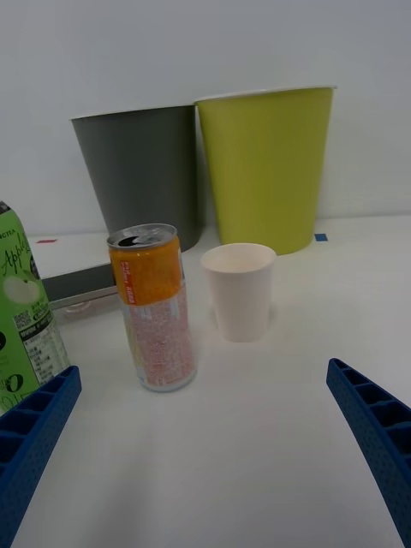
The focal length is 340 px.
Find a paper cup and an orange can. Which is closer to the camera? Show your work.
Paper cup: pixel (239, 289), depth ≈ 29.9 cm
Orange can: pixel (155, 306), depth ≈ 24.6 cm
Depths: 24.6 < 29.9
Closer to the camera: orange can
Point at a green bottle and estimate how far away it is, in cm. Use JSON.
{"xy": [26, 308], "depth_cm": 23.5}
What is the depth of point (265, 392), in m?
0.275
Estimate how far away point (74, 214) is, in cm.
74.3
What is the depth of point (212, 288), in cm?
31.5
